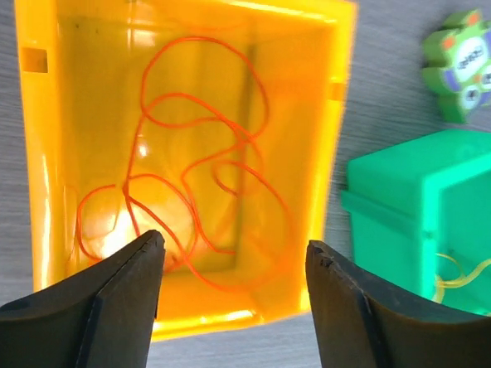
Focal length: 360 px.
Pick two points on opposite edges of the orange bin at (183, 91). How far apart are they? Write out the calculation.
Real size: about 11.9 cm
Edge pixels: (28, 169), (331, 169)
Apparent size = 331 - 28 = 303 px
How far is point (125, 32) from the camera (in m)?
0.180
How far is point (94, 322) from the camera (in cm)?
7.9
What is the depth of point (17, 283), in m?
0.198
